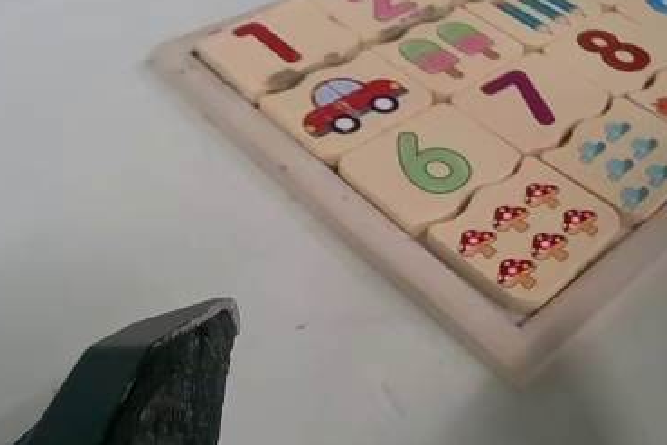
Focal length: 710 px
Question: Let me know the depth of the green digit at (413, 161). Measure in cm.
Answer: 16.1 cm

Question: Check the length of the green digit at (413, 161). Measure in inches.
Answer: 0.7 in

